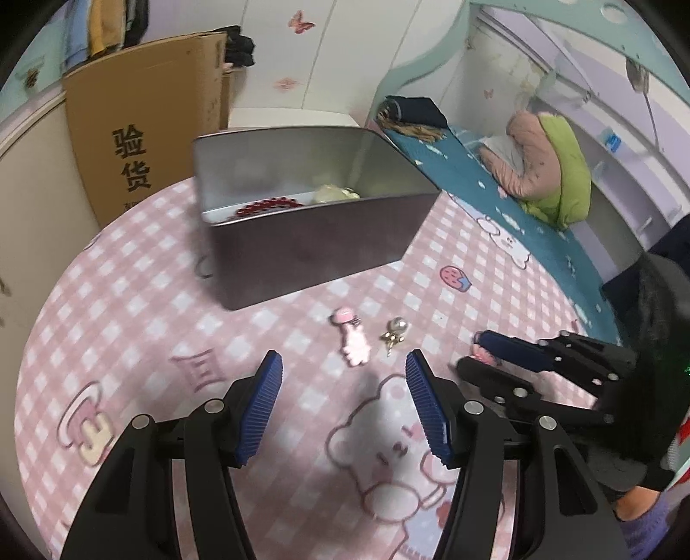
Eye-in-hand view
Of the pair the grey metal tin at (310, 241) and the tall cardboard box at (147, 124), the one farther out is the tall cardboard box.
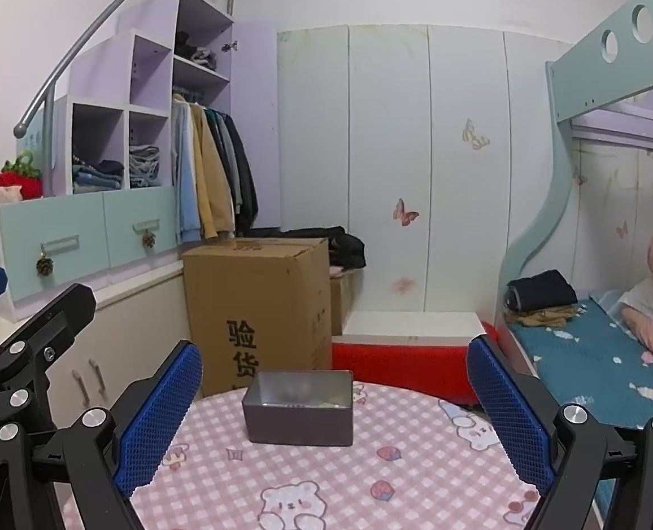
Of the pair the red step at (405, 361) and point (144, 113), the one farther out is the red step at (405, 361).
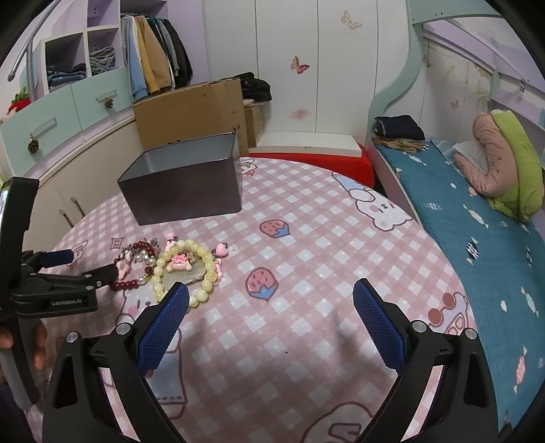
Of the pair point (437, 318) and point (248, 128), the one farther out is point (248, 128).
